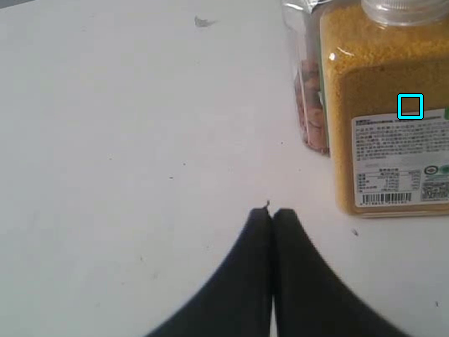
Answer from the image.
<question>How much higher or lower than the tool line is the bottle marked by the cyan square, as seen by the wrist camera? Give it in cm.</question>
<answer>Up: 1.2 cm</answer>
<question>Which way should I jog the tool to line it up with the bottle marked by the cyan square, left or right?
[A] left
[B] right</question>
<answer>B</answer>
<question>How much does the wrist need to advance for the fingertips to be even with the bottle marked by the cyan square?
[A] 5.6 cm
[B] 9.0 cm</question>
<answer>B</answer>
